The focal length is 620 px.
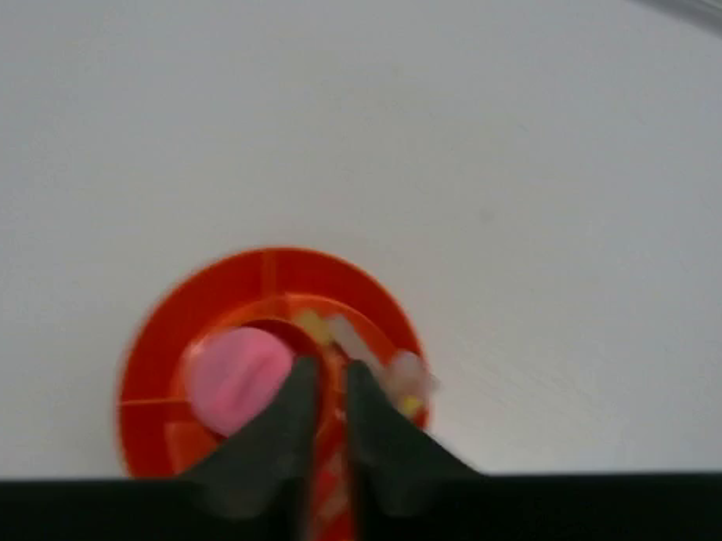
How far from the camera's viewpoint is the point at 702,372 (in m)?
0.378

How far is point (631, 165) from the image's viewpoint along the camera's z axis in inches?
16.88

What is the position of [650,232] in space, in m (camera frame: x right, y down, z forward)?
(0.190, -0.025, 0.411)

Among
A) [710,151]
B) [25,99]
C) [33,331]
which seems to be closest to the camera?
[33,331]

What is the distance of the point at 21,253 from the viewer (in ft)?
1.369

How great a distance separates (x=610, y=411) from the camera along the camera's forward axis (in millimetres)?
371

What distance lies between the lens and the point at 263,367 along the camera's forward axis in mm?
227

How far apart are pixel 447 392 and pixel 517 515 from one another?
0.354m

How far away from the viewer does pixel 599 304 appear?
15.54 inches

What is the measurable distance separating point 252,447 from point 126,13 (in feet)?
1.623

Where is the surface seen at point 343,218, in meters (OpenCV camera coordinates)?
(-0.012, -0.035, 0.421)

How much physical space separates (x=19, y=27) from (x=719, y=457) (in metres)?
0.587

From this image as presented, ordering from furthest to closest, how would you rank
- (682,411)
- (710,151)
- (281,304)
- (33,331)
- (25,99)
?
(25,99), (710,151), (33,331), (682,411), (281,304)

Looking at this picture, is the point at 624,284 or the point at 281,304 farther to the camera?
the point at 624,284

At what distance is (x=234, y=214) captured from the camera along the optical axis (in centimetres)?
42.4

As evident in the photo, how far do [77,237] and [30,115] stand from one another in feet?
0.377

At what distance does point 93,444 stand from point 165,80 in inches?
10.60

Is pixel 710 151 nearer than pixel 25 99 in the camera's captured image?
Yes

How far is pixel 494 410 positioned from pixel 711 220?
0.196 metres

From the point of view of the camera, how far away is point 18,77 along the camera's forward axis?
1.545 ft

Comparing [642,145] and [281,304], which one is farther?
[642,145]

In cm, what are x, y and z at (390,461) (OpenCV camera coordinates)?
(0.4, 2.6, 8.3)

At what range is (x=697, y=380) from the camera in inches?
14.83
